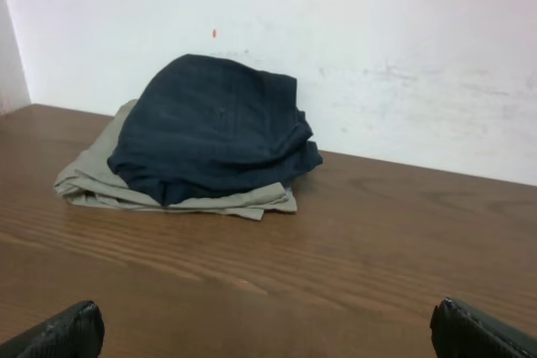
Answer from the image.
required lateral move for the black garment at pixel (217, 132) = left
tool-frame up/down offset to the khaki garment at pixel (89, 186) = 9.3 centimeters down
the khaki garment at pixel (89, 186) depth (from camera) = 39.3 centimeters
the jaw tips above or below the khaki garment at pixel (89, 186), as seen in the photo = below
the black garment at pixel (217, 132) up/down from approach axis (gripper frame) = 5.1 centimeters down
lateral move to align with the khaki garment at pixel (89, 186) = 20.2 centimeters to the left
